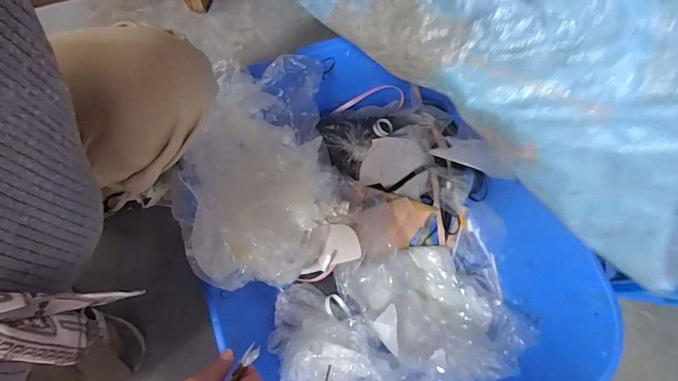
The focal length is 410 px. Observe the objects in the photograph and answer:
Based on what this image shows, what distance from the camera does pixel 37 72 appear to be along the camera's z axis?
0.749 ft

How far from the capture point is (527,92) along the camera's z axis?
0.42 metres

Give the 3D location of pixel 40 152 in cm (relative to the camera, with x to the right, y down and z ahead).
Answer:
(-17.3, -2.2, 23.8)

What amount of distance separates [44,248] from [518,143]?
1.394 feet

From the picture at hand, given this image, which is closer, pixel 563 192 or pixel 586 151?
pixel 586 151

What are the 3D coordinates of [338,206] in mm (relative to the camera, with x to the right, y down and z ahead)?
(-1, 26, 677)

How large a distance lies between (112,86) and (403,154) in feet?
1.51

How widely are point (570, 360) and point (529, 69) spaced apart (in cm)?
40.4

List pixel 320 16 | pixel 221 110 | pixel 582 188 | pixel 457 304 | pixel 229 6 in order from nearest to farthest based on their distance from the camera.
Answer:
pixel 582 188 < pixel 320 16 < pixel 221 110 < pixel 457 304 < pixel 229 6

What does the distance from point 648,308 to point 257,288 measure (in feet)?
2.17

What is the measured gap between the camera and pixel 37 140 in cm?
23.4

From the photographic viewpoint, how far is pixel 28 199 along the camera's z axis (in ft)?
0.79

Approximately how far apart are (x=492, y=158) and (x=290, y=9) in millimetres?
565

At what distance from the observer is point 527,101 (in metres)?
0.42

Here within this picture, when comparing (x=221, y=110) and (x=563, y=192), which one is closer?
(x=563, y=192)

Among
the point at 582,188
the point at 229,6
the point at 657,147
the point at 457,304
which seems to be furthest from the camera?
the point at 229,6

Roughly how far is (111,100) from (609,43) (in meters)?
0.47

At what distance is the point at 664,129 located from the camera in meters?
0.37

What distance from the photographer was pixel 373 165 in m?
0.73

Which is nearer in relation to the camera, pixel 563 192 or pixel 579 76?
pixel 579 76

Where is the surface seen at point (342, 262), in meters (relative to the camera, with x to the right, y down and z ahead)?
(0.005, 0.112, 0.644)

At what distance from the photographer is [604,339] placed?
0.56 m

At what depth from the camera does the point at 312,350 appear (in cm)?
53.3
